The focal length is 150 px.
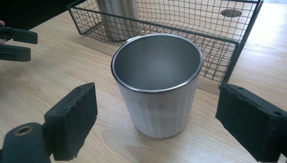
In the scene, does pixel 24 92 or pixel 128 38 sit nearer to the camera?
pixel 24 92

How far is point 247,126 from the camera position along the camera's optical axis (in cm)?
6.8

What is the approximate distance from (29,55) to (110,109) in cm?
16.0

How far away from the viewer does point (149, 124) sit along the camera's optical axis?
0.524 ft

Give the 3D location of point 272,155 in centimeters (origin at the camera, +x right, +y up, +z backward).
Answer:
(5.4, -3.1, -6.2)

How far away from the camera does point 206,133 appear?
0.188 metres

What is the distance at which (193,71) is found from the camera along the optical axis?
15.6cm

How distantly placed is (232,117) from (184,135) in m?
0.124

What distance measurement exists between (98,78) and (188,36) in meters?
0.222

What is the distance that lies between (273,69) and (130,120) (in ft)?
0.811

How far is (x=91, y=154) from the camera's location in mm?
188

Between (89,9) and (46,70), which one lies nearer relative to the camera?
(46,70)

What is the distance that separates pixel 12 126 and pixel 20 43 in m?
0.300

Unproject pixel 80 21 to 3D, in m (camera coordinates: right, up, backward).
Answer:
(-0.205, 0.197, -0.480)

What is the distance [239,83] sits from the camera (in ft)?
0.768

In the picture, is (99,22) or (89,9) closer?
(99,22)

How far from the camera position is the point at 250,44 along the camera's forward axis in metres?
0.293

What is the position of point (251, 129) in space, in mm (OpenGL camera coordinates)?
(49, -22, -67)

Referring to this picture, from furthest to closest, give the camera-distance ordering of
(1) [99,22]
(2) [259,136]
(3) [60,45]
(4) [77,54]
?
(1) [99,22] → (3) [60,45] → (4) [77,54] → (2) [259,136]

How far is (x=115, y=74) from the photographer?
13.5 centimetres

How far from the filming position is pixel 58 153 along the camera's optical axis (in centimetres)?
6.4

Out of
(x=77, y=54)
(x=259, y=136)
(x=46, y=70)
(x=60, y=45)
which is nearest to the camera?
(x=259, y=136)

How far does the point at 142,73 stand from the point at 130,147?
96 mm
